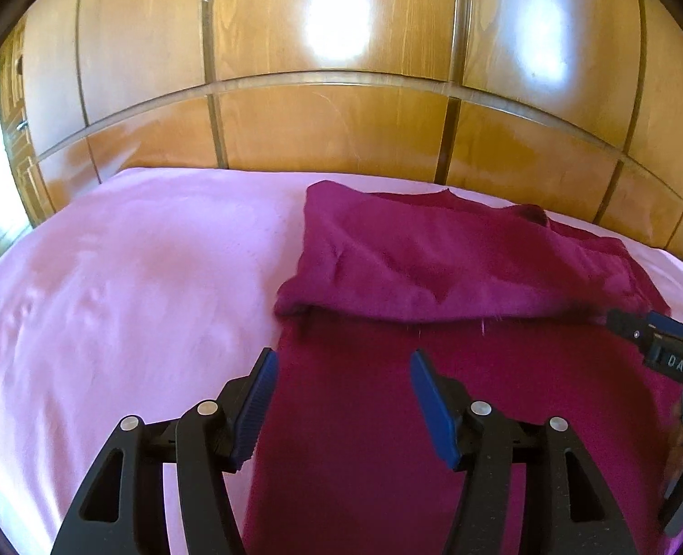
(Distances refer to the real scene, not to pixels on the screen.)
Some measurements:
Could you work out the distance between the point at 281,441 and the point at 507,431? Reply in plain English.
I'd say 0.11 m.
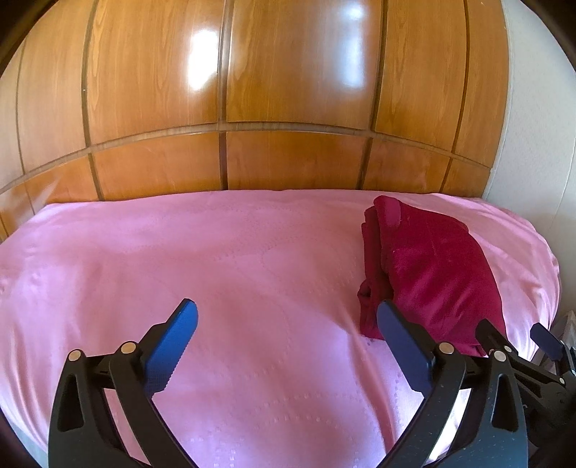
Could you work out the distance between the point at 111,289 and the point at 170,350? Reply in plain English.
I'd say 0.25 m.
